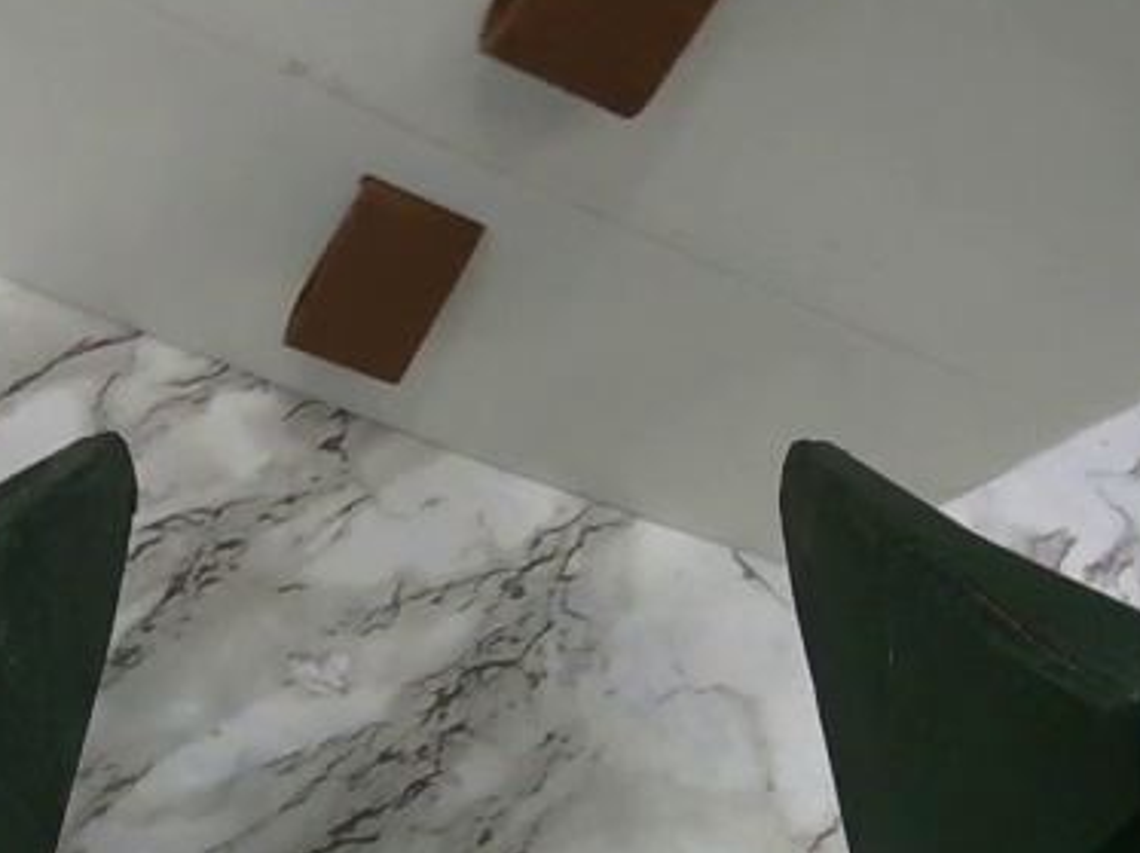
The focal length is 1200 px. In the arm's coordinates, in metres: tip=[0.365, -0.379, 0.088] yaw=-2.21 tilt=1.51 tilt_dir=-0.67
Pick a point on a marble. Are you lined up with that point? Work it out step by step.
Marble: at (453, 753)
Where the gripper would land if lowered vertically: (272, 655)
Error right in the picture ~ 0.033 m
Error up in the picture ~ -0.011 m
Picture right, in the arm's axes = (cos(yaw), sin(yaw)) = (cos(-2.21), sin(-2.21)) = (-0.597, -0.803)
Picture up, in the arm's axes = (-sin(yaw), cos(yaw)) = (0.803, -0.597)
Move = error right * picture right + error up * picture up = 0.033 * (-0.597, -0.803) + (-0.011) * (0.803, -0.597) = (-0.029, -0.020) m
Target = tip + move = (0.365, -0.379) + (-0.029, -0.020) = (0.336, -0.399) m
Distance to move = sqrt((-0.029)**2 + (-0.020)**2) = 0.035 m
Lined up (within 0.02 m)? 0.035 >= 0.02, so no
